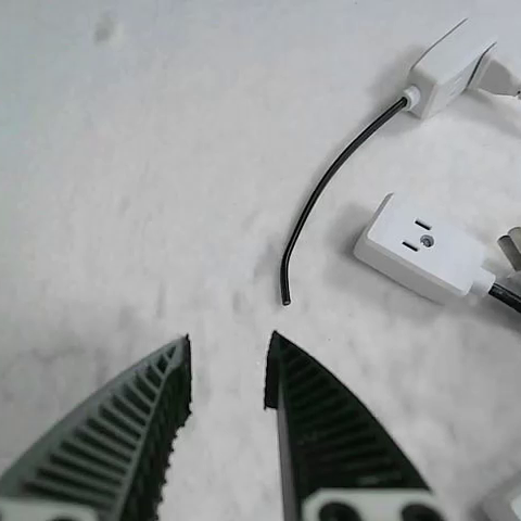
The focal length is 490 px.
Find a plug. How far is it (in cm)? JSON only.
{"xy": [406, 243], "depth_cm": 21.0}
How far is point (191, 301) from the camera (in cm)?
22.8
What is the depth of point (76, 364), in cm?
21.9
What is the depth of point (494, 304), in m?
0.22
